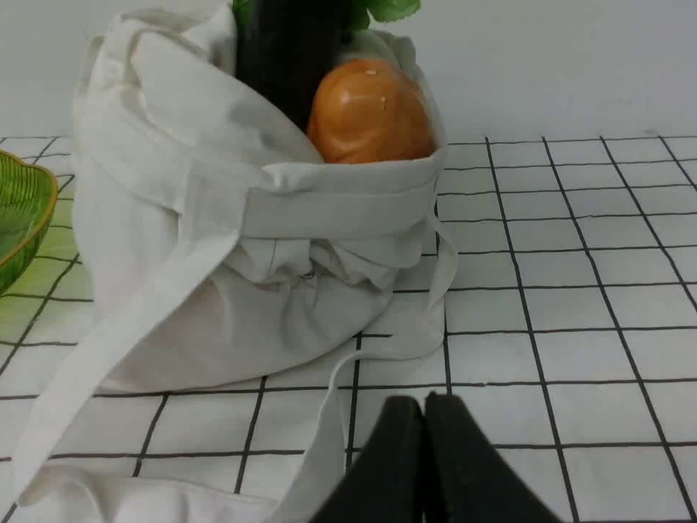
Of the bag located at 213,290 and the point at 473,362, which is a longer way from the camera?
the point at 473,362

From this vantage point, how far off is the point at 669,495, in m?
0.272 m

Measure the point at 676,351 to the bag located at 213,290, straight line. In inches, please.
9.5 in

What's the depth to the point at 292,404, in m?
0.333 m

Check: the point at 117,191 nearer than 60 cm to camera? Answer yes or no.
yes

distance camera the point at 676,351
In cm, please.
34.1 cm

